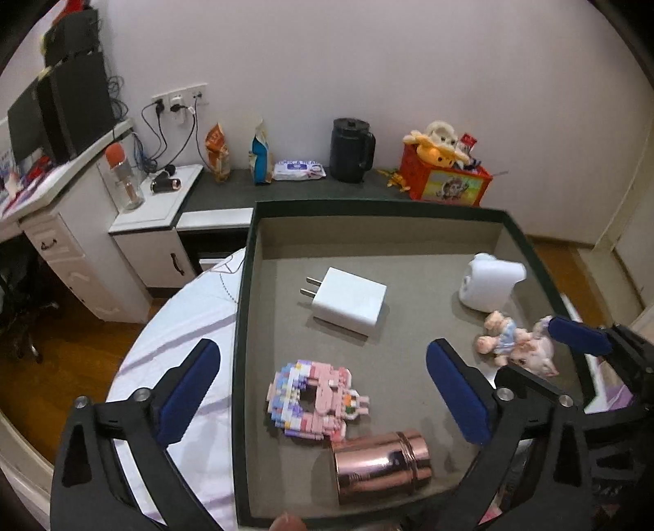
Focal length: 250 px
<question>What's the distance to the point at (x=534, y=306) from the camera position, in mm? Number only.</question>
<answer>194</answer>
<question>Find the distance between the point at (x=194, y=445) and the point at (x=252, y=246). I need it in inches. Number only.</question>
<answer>6.3</answer>
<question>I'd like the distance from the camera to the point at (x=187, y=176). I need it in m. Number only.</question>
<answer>0.862</answer>
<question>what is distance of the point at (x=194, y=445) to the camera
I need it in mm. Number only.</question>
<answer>131</answer>
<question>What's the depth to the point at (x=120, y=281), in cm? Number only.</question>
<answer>77.2</answer>
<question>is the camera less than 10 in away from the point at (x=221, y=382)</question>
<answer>yes</answer>
